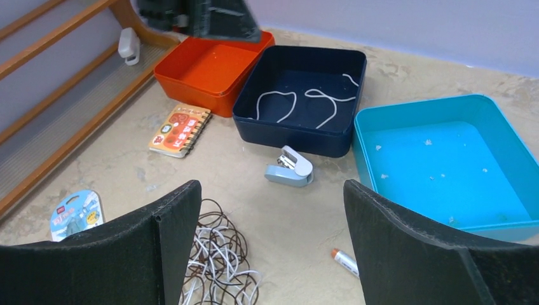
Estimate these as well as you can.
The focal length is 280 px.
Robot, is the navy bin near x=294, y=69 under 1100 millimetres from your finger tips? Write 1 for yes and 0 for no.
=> 1
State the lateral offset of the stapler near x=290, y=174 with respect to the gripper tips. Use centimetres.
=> 2.4 centimetres to the right.
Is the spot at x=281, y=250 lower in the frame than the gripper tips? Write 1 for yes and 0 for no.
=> 1.
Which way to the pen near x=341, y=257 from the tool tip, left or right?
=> Right.
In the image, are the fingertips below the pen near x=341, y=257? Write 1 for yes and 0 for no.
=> 0.
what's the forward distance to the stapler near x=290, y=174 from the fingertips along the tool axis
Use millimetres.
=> 141 millimetres.
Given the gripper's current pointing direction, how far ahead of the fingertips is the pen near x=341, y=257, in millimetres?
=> 29 millimetres.
